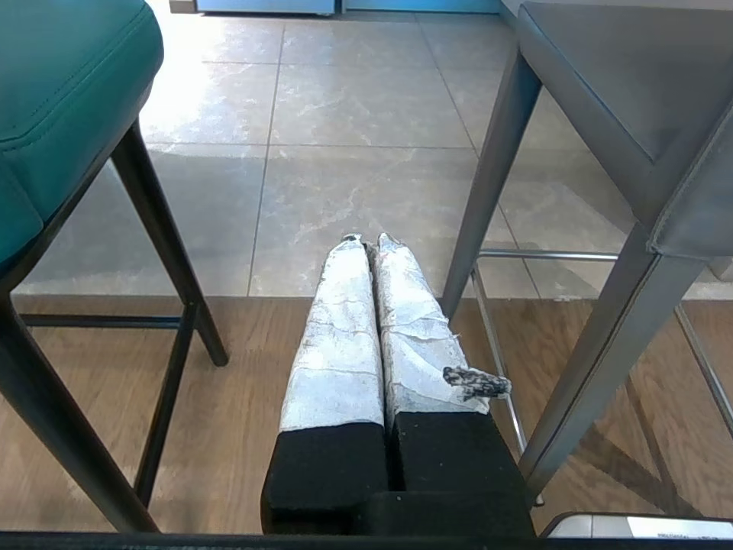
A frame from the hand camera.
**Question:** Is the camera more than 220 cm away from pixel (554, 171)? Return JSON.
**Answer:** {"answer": false}

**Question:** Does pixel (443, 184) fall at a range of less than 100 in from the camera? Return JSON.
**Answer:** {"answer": true}

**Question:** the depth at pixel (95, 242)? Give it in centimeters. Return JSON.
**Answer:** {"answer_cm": 103.7}

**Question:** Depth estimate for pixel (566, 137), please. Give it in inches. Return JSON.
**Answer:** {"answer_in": 61.1}

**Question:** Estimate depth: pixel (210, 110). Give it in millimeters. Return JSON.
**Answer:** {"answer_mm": 1507}

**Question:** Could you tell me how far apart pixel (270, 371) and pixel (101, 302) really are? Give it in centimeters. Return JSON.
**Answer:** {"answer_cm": 36.9}

